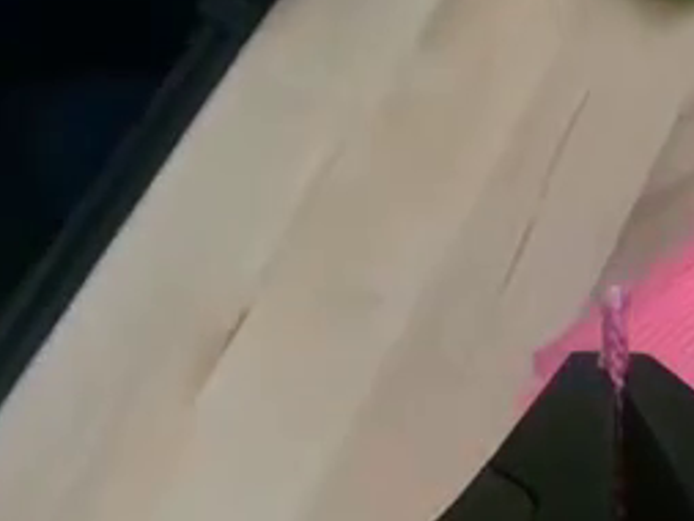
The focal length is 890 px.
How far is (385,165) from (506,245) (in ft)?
0.161

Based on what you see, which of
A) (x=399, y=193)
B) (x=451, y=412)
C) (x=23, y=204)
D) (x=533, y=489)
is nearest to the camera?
(x=533, y=489)

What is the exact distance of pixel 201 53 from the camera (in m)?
0.324

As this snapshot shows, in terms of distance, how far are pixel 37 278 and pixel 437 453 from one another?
147 millimetres

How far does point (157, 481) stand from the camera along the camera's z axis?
0.274 m

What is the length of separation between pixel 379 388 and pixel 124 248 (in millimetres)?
101

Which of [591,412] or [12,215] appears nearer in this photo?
[591,412]

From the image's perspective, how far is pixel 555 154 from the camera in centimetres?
26.6

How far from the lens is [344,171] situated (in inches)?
11.39

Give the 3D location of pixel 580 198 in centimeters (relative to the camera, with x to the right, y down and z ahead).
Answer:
(7.0, -1.8, 25.8)

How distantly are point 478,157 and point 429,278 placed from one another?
0.136ft

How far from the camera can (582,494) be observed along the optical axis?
6.7cm

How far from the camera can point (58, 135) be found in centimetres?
63.2

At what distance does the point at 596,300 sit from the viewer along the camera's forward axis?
0.806 feet

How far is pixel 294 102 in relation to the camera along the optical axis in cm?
30.5

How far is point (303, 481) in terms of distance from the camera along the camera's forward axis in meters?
0.258

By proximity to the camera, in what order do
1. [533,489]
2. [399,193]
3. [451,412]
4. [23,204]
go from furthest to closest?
[23,204] → [399,193] → [451,412] → [533,489]

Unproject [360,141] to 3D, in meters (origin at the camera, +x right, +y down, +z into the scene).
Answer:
(0.006, -0.038, 0.291)

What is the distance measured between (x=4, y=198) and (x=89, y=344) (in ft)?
1.195

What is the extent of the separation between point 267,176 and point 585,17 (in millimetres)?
116

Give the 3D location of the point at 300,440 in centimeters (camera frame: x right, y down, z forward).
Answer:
(-1.1, 5.1, 26.3)

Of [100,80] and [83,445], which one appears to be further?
[100,80]

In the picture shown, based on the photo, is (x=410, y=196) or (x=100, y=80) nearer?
(x=410, y=196)
